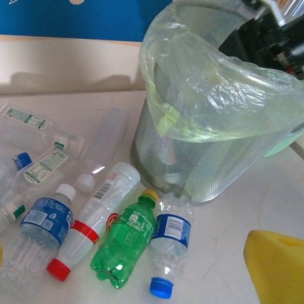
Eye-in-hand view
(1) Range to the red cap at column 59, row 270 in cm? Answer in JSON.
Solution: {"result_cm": 32.7}
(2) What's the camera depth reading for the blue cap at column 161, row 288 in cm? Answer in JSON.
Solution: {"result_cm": 33.5}
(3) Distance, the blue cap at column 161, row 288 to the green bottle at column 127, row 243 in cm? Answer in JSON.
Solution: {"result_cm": 7.4}
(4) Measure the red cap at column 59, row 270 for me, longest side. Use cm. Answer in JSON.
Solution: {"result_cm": 3.0}
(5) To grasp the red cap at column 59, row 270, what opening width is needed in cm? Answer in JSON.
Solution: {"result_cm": 1.9}
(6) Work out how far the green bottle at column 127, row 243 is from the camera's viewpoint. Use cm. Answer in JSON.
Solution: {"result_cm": 34.6}
